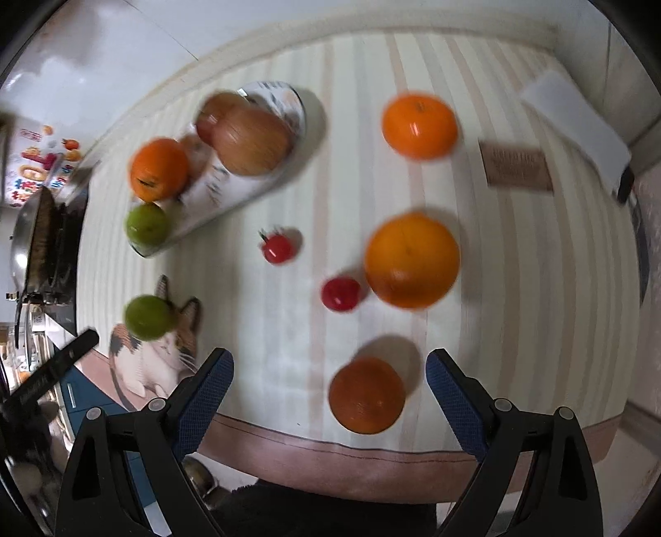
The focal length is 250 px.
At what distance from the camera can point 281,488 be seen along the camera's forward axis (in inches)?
8.42

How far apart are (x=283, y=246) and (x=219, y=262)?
8.6 cm

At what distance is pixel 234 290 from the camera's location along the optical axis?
24.2 centimetres

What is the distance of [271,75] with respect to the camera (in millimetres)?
256

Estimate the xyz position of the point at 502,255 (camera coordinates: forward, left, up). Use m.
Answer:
(0.175, -0.143, 0.021)

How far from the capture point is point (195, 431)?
70 millimetres

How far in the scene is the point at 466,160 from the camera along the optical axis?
18.7 centimetres

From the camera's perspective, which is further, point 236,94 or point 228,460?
point 228,460

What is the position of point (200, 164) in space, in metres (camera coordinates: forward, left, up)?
(0.264, 0.159, 0.145)

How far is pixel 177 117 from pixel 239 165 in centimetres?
27.8

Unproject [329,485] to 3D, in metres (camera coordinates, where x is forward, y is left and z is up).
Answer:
(0.200, -0.001, -0.208)

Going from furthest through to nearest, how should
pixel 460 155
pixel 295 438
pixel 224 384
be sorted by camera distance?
pixel 295 438, pixel 460 155, pixel 224 384

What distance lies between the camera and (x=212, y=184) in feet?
0.834

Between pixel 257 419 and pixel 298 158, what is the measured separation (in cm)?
26.7

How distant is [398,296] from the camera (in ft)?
0.532

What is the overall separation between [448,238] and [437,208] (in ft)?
0.175

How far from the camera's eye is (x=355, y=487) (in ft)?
0.633

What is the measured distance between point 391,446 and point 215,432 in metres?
0.199

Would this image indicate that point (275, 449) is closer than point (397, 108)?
No

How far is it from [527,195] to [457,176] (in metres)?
0.071

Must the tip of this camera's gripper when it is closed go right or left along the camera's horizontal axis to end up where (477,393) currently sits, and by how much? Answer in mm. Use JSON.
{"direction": "right", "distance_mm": 51}

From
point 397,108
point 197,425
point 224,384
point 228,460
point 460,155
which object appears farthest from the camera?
point 228,460

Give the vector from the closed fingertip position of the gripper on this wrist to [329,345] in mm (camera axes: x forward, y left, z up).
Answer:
(82, 1, -18)

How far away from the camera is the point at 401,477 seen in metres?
0.182

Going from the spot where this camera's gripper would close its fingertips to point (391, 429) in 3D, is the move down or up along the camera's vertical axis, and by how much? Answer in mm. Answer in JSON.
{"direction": "down", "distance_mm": 93}

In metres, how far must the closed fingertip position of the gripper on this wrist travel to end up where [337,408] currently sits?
0.062

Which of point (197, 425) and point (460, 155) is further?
point (460, 155)
